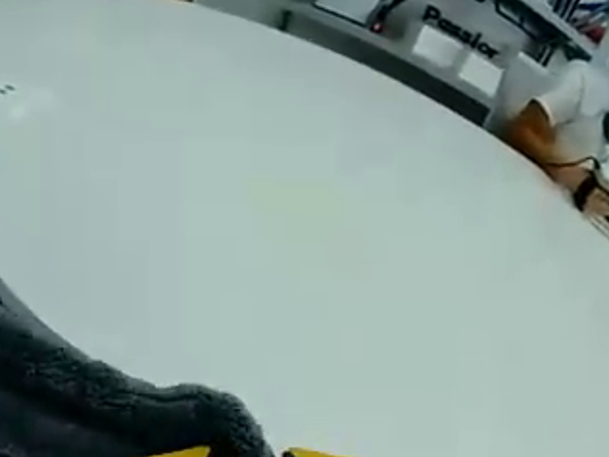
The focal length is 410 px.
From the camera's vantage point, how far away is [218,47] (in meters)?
0.544

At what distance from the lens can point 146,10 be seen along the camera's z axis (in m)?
0.607

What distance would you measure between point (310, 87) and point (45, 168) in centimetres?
38.6

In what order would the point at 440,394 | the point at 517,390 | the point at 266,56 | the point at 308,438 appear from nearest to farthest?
the point at 308,438 → the point at 440,394 → the point at 517,390 → the point at 266,56

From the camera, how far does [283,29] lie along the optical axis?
7.131ft

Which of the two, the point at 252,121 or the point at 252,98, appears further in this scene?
the point at 252,98

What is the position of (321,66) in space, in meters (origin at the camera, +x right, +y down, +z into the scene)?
(0.035, -0.277, 0.655)

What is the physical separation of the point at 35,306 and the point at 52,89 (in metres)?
0.247

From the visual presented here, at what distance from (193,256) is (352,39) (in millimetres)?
2223

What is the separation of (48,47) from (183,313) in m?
0.398

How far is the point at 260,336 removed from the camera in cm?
20.1

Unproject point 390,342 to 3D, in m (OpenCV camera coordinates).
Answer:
(0.053, 0.068, 0.234)

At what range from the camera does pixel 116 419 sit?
11.1cm

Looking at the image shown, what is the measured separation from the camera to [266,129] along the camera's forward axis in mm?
380

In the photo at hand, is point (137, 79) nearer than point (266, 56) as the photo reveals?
Yes

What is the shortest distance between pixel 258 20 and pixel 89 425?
254.6 cm

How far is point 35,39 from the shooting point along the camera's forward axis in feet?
1.261

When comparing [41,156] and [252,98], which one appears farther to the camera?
[252,98]

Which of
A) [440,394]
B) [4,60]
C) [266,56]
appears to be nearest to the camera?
[440,394]

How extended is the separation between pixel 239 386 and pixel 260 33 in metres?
0.689

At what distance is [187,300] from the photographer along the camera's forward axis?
0.199m

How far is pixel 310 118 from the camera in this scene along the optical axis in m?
0.444

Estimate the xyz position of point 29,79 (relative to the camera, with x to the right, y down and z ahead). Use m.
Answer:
(-0.258, -0.151, 0.307)
